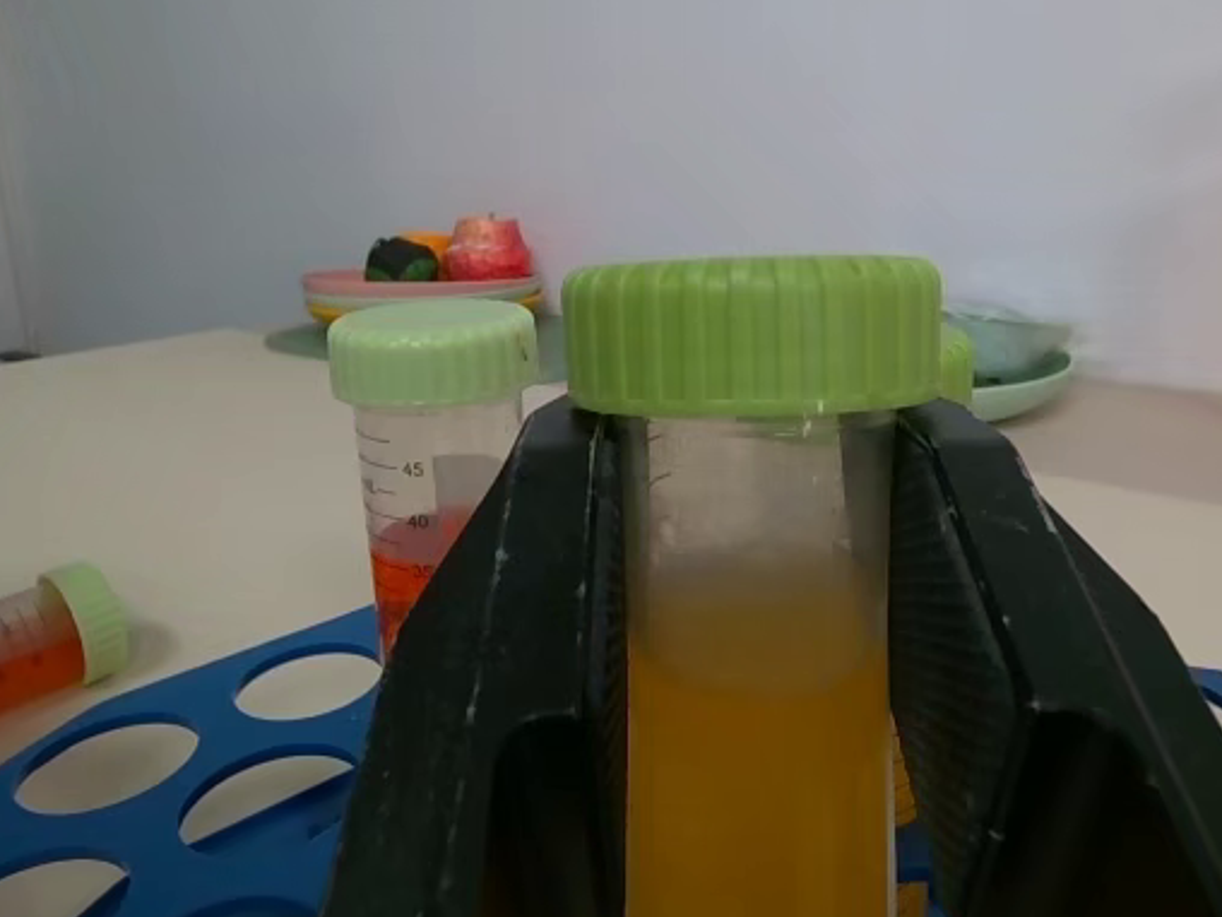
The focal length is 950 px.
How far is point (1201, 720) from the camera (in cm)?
5.9
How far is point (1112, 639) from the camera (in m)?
0.061
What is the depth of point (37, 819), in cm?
14.9
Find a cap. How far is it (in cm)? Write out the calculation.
Pixel: (715, 335)
Edge pixels: (569, 340), (939, 334)
Span in pixels = sqrt((939 - 569)**2 + (340 - 334)**2) = 370 px
True span ~ 3.1 cm
Distance from the camera = focal length * true span / span in pixels = 950 * 3.1 / 370 = 8.0 cm
